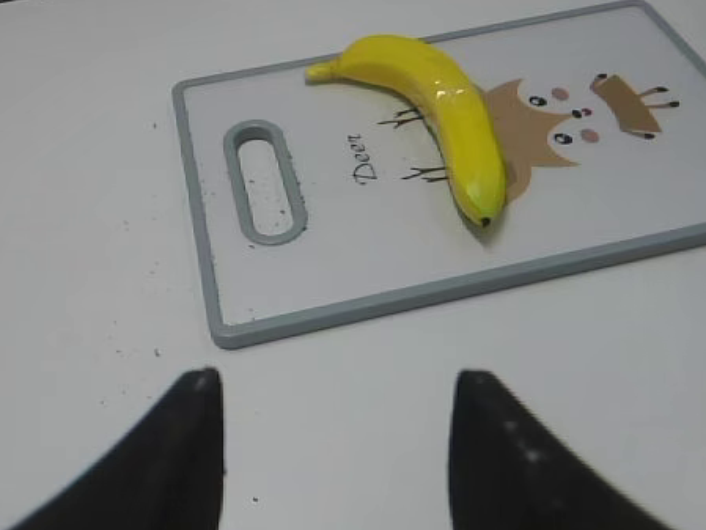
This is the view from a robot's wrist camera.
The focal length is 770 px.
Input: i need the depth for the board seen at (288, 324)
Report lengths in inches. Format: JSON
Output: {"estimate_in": 15.9}
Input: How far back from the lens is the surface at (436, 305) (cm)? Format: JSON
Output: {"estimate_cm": 41.7}
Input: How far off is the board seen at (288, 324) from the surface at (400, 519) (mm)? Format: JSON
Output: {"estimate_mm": 111}
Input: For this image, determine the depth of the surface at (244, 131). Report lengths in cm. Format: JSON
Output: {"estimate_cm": 49.7}
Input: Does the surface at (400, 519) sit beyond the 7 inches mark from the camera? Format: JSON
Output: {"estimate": true}
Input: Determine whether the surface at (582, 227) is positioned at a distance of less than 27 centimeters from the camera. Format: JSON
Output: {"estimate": false}
